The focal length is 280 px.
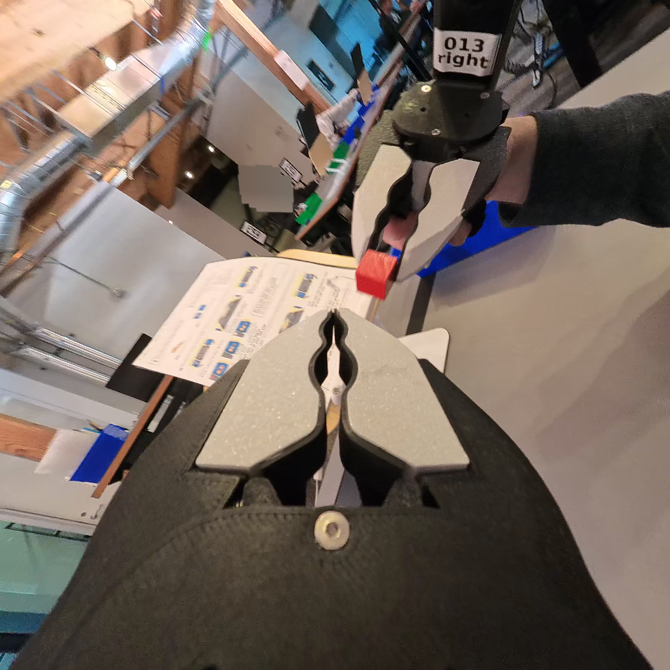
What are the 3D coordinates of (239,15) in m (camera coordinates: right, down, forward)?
(-1.154, -3.859, 3.399)

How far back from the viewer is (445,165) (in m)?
0.18

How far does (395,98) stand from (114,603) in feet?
13.78

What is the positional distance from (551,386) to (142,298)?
4742 millimetres

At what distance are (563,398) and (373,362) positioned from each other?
1.185ft

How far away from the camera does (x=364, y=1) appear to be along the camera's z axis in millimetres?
4883

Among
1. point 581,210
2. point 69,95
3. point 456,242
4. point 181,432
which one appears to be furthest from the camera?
point 69,95

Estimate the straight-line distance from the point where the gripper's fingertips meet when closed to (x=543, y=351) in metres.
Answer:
0.37

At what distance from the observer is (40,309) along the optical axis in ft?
11.12

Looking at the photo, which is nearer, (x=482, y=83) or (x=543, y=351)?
(x=482, y=83)

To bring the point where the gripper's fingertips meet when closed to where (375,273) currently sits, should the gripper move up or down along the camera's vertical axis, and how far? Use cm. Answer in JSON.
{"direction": "up", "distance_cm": 2.7}

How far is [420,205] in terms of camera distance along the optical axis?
0.23 m

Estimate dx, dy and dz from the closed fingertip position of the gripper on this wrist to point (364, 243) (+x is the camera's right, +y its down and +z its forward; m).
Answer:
(0.019, -0.048, 0.039)

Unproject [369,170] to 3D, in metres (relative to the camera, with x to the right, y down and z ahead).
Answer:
(0.024, -0.114, 0.196)

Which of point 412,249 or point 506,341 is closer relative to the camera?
point 412,249

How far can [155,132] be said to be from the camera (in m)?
4.54

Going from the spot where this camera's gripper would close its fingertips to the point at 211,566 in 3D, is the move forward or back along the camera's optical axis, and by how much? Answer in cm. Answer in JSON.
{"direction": "back", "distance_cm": 9.8}

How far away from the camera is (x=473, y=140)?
0.18 metres

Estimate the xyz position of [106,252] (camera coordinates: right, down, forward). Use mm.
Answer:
(-3134, -1128, 3858)

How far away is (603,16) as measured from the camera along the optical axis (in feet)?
5.69

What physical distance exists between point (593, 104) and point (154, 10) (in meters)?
4.31

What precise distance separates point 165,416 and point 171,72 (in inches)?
153.62

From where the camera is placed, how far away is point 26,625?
358.4cm

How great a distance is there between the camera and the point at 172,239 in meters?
4.35

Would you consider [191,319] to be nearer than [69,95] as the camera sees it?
Yes

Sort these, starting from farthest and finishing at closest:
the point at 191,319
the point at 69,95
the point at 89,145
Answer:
the point at 69,95
the point at 89,145
the point at 191,319

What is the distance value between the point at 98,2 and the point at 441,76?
437.4 cm
